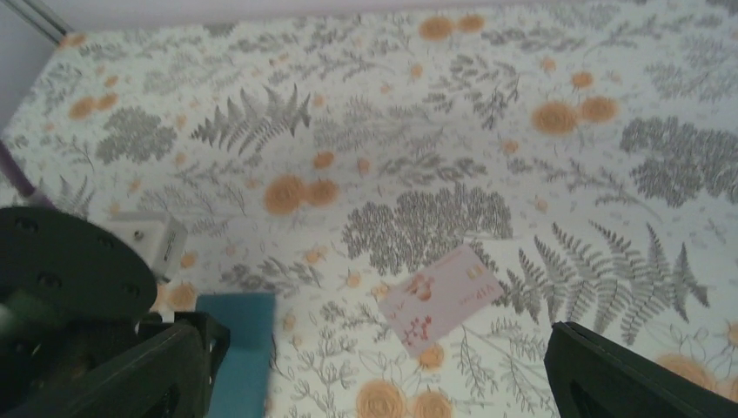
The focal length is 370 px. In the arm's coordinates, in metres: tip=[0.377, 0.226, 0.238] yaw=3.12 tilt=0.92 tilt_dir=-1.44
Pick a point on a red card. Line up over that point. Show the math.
Red card: at (432, 302)
Where the gripper would land: (437, 381)
Offset right in the image ≈ 0.000 m
Offset up in the image ≈ 0.060 m
Image right, in the arm's axes = (cos(yaw), sin(yaw)) = (cos(3.12), sin(3.12)) = (-1.000, 0.022)
Image up, in the arm's axes = (-sin(yaw), cos(yaw)) = (-0.022, -1.000)
Move = offset right * image right + offset up * image up = 0.000 * (-1.000, 0.022) + 0.060 * (-0.022, -1.000) = (-0.001, -0.060) m
New position = tip + move = (0.377, 0.226) + (-0.001, -0.060) = (0.376, 0.166) m
Length of the move = sqrt((-0.001)^2 + (-0.060)^2) = 0.060 m
Lined up before moving (within 0.02 m)? 0.060 >= 0.02, so no
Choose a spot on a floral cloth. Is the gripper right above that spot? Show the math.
Floral cloth: at (349, 143)
Where the gripper would land: (437, 381)
Offset right in the image ≈ -0.076 m
Offset up in the image ≈ 0.231 m
Image right, in the arm's axes = (cos(yaw), sin(yaw)) = (cos(3.12), sin(3.12)) = (-1.000, 0.022)
Image up, in the arm's axes = (-sin(yaw), cos(yaw)) = (-0.022, -1.000)
Move = offset right * image right + offset up * image up = -0.076 * (-1.000, 0.022) + 0.231 * (-0.022, -1.000) = (0.071, -0.233) m
New position = tip + move = (0.377, 0.226) + (0.071, -0.233) = (0.448, -0.007) m
Length of the move = sqrt(0.071^2 + (-0.233)^2) = 0.244 m
Lined up (within 0.02 m)? 0.244 >= 0.02, so no
